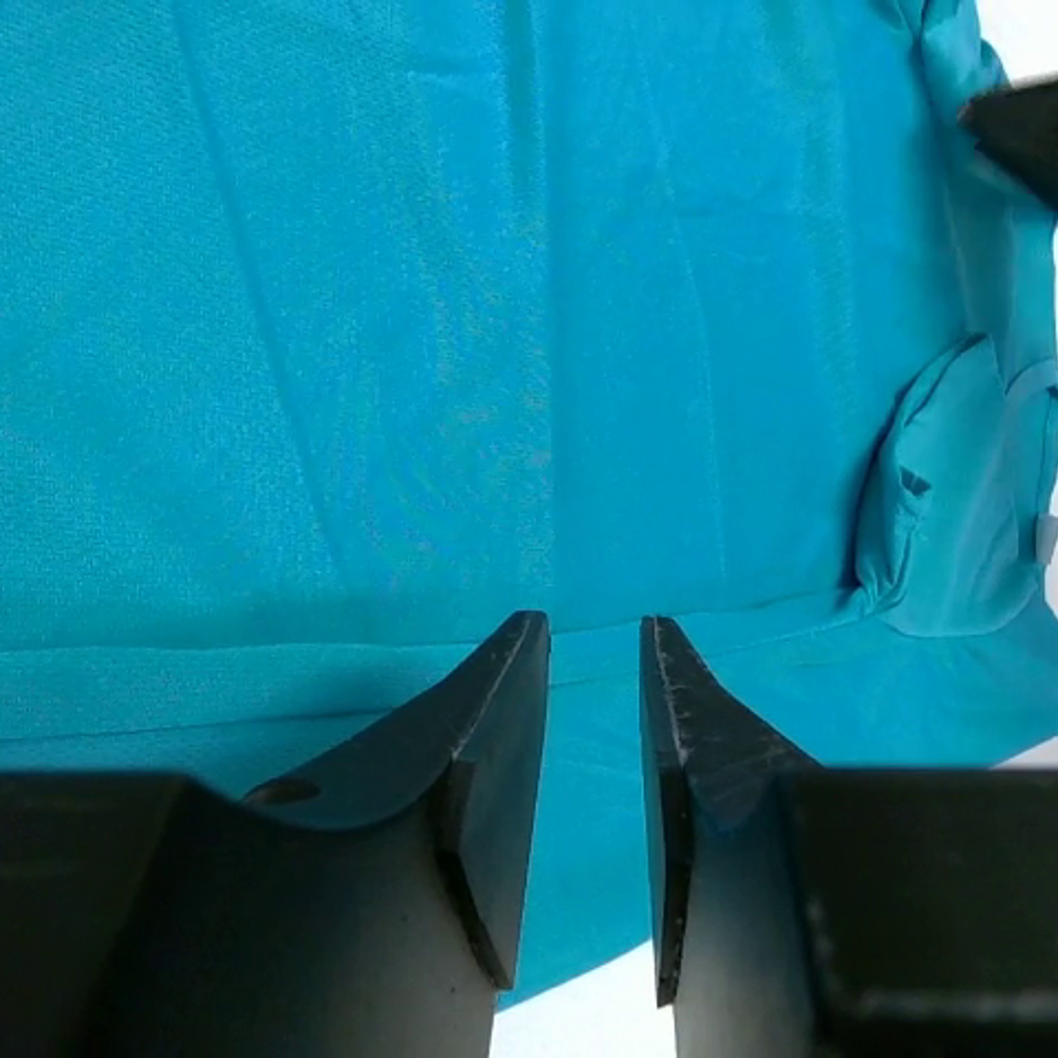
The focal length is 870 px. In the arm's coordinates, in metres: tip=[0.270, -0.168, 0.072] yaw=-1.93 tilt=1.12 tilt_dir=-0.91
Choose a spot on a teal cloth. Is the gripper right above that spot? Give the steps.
Teal cloth: pixel (371, 329)
Going straight down, the gripper lands at: (404, 611)
Gap right in the picture ≈ -0.009 m
Gap up in the picture ≈ 0.060 m
Picture right, in the arm's axes = (cos(yaw), sin(yaw)) = (cos(-1.93), sin(-1.93)) = (-0.352, -0.936)
Picture up, in the arm's axes = (-sin(yaw), cos(yaw)) = (0.936, -0.352)
Move = gap right · picture right + gap up · picture up = -0.009 · (-0.352, -0.936) + 0.060 · (0.936, -0.352) = (0.059, -0.013) m
Goal = tip + move = (0.270, -0.168) + (0.059, -0.013) = (0.329, -0.181) m
Length of the move = √(0.059² + (-0.013)²) = 0.060 m
Lined up (within 0.02 m)? 0.060 ≥ 0.02, so no
